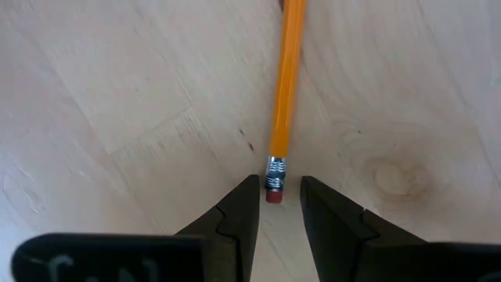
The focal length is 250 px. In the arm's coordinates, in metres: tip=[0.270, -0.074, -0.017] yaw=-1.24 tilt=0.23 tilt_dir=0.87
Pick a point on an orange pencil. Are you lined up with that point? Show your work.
Orange pencil: at (279, 171)
Going straight down, the gripper lands at: (276, 187)
Offset right in the image ≈ 0.001 m
Offset up in the image ≈ 0.010 m
Image right, in the arm's axes = (cos(yaw), sin(yaw)) = (cos(-1.24), sin(-1.24)) = (0.325, -0.946)
Image up, in the arm's axes = (-sin(yaw), cos(yaw)) = (0.946, 0.325)
Move = offset right × image right + offset up × image up = 0.001 × (0.325, -0.946) + 0.010 × (0.946, 0.325) = (0.010, 0.002) m
Target = tip + move = (0.270, -0.074) + (0.010, 0.002) = (0.280, -0.072) m
Length of the move = √(0.010² + 0.002²) = 0.010 m
Lined up (within 0.02 m)? 0.010 < 0.02, so yes
